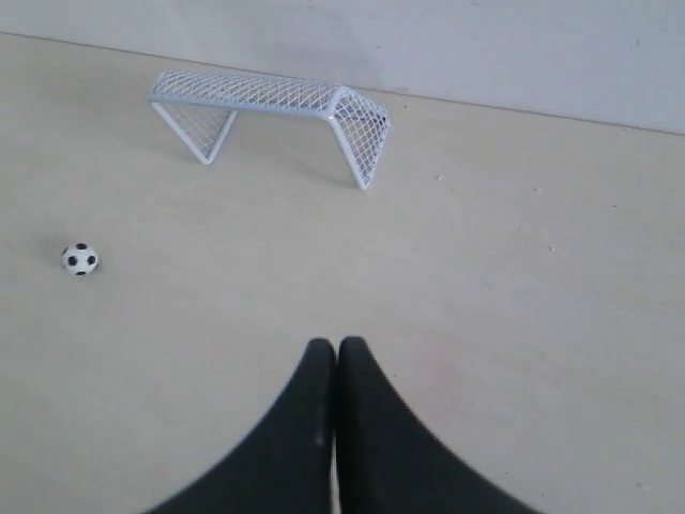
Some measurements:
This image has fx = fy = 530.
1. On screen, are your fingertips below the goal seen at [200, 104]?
Yes.
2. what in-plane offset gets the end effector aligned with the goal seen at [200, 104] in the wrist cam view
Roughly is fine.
The offset is 5 inches left and 1 inch up.
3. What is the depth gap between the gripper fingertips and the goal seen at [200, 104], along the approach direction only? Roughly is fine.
15 inches.
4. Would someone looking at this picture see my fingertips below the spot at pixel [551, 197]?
Yes.
